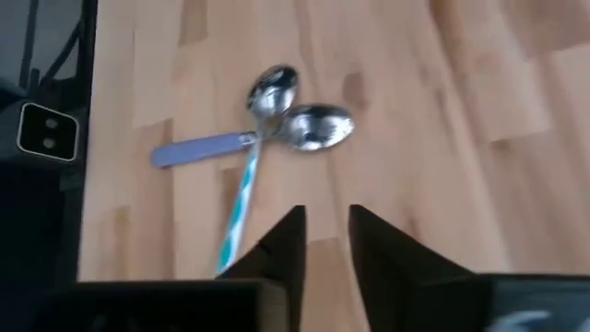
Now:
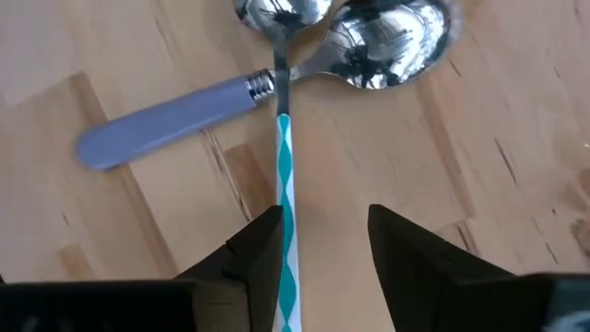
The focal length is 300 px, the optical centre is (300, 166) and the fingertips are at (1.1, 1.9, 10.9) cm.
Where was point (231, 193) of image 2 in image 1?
[218, 192]
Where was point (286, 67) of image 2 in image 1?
[263, 132]
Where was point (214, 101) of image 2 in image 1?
[224, 142]
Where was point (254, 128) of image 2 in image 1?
[241, 161]
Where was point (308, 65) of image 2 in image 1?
[273, 132]
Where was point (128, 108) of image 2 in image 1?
[184, 138]
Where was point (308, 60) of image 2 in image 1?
[273, 130]
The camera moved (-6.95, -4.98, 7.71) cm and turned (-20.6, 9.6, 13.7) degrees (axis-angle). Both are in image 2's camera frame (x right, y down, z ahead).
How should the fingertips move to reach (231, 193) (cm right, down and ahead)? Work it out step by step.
In image 1: (218, 192)
Lens distortion: small
With the camera's turn undone = (218, 192) rotated by (20.6, -9.6, -13.7) degrees = (154, 108)
Parallax in y = 108 - 193 = -85 px
Pixels from centre = 108 - 166 = -58 px
Depth = (focal length * move down - pixels from centre * move ahead) / parallax = (300 * (-4.98) - (-58) * 7.71) / (-85) = (-1494 - (-447.18)) / (-85) = -1046.82 / (-85) = 12.3 cm
Right of the camera = (x - centre x) * depth / focal length = (231 - 300) * 12.3 / 300 = -2.8 cm
Down from the camera = (y - centre y) * depth / focal length = (193 - 166) * 12.3 / 300 = 1.1 cm
Offset = (right, down, depth) - fingertips = (-2.8, 1.1, 12.3) - (1.1, 1.9, 10.9) = (-3.9, -0.8, 1.4) cm
Would closing now pinch that exact spot? maybe
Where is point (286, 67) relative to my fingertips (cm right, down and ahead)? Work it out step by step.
In image 1: (263, 132)
Lens distortion: small
With the camera's turn undone = (263, 132) rotated by (20.6, -9.6, -13.7) degrees = (181, 28)
Parallax in x = 181 - 286 = -105 px
Pixels from centre = 181 - 300 = -119 px
Depth = (focal length * move right - pixels from centre * move ahead) / parallax = (300 * (-6.95) - (-119) * 7.71) / (-105) = (-2085 - (-917.49)) / (-105) = -1167.51 / (-105) = 11.1 cm
Right of the camera = (x - centre x) * depth / focal length = (286 - 300) * 11.1 / 300 = -0.5 cm
Down from the camera = (y - centre y) * depth / focal length = (67 - 166) * 11.1 / 300 = -3.7 cm
Offset = (right, down, depth) - fingertips = (-0.5, -3.7, 11.1) - (1.1, 1.9, 10.9) = (-1.6, -5.6, 0.2) cm
Would closing now pinch that exact spot? no
